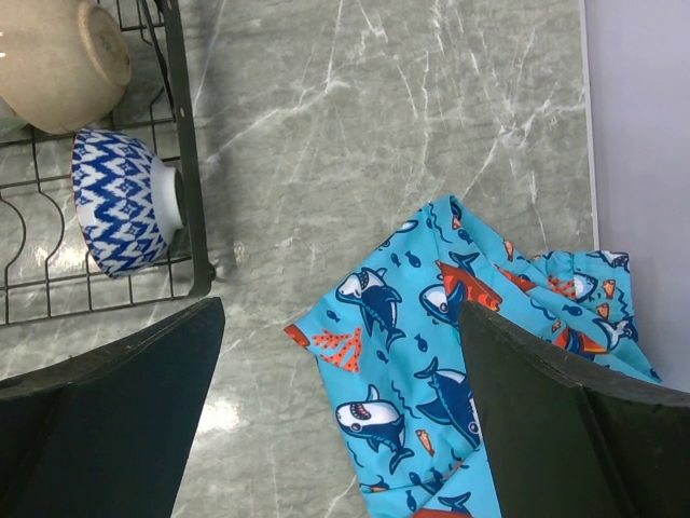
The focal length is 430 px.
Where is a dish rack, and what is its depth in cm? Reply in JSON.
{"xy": [51, 280], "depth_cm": 37.3}
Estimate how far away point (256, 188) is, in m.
0.401
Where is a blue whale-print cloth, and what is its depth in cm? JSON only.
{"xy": [382, 335], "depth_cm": 37.4}
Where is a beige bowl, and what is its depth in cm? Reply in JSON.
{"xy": [66, 69], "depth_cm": 30.2}
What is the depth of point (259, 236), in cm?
39.9
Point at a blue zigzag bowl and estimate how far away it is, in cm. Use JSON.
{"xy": [125, 189], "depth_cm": 28.7}
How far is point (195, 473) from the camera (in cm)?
38.3
